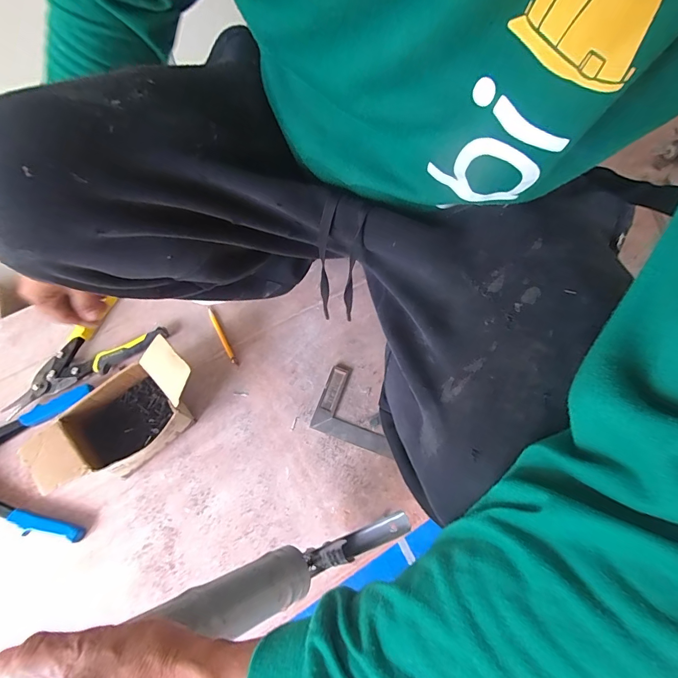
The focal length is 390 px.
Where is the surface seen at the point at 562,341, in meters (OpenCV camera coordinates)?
(0.127, 0.002, 0.219)

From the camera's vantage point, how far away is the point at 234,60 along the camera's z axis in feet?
1.177

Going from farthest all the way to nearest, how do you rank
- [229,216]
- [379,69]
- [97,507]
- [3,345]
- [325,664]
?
[3,345]
[97,507]
[229,216]
[379,69]
[325,664]

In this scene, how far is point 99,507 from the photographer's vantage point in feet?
1.731

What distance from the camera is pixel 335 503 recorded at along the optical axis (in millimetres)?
535

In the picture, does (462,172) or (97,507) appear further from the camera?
(97,507)

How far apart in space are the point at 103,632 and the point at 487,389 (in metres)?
0.283

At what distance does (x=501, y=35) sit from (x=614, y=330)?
0.156m

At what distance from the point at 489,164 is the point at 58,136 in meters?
0.264

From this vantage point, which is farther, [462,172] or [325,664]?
[462,172]

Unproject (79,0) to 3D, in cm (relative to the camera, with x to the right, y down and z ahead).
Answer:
(-22.0, -28.7, 32.7)

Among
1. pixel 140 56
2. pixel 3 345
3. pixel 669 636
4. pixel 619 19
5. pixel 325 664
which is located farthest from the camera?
pixel 3 345

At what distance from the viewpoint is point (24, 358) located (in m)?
0.608

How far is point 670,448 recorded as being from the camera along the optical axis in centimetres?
12.8

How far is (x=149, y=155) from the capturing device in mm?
266

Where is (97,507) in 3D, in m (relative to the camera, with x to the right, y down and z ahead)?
(-0.331, 0.231, 0.528)

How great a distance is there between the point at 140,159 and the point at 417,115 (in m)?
0.187

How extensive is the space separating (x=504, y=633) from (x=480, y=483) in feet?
0.209

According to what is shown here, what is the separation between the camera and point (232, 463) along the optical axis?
0.553 metres

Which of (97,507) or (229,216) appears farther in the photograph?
(97,507)

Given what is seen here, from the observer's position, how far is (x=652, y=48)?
0.144 meters

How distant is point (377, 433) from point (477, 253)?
14.39 inches

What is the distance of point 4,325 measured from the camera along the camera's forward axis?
625 mm
